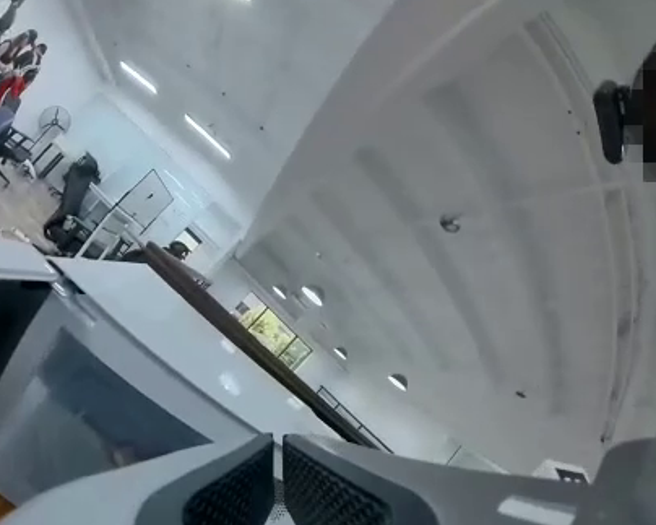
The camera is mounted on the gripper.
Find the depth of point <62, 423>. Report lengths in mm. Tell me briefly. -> That's 93 mm.
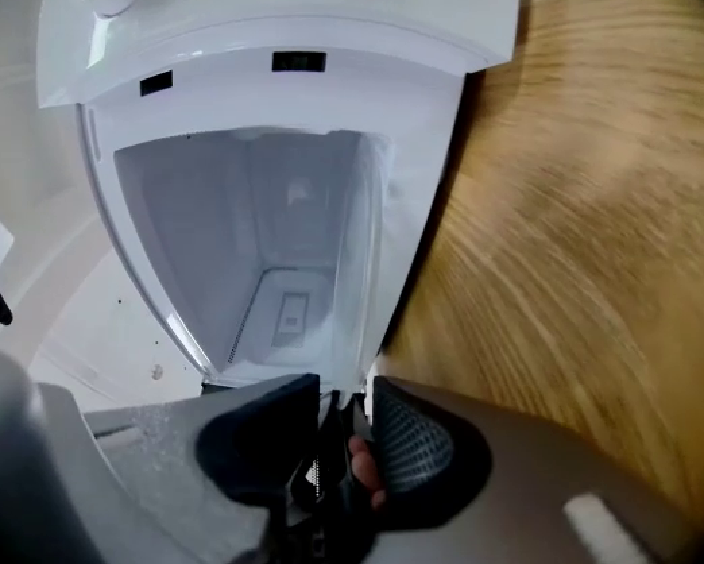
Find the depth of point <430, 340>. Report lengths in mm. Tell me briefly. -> That's 149 mm.
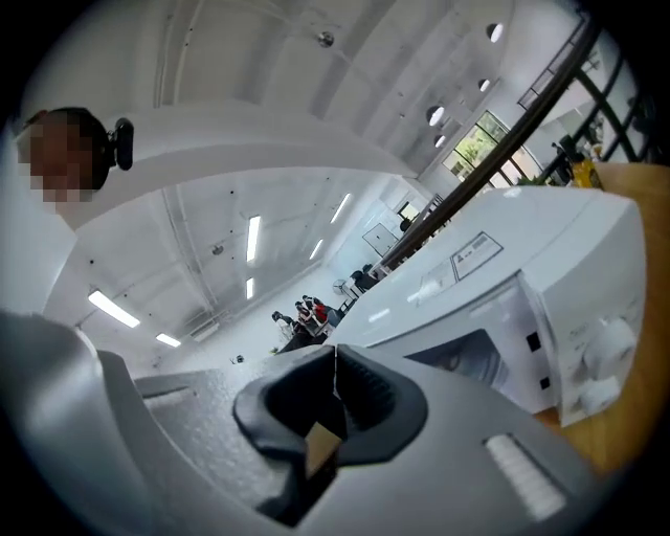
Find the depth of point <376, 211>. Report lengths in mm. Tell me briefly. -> That's 5122 mm.
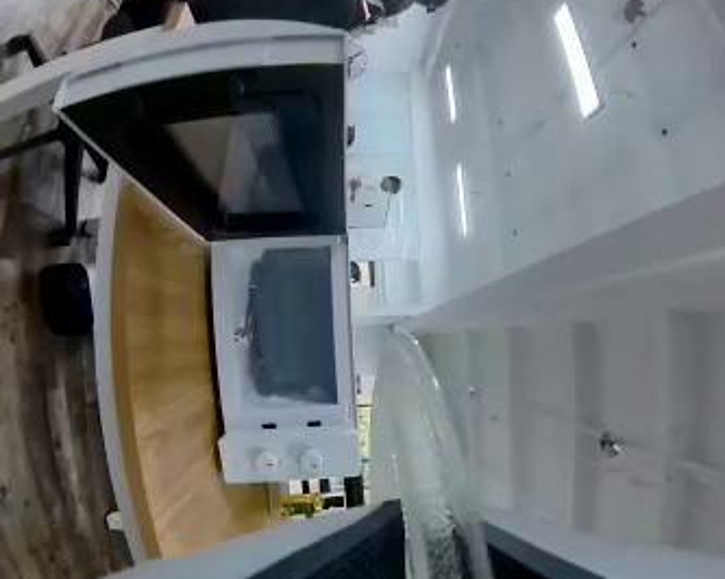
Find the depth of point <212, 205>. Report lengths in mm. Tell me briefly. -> That's 489 mm.
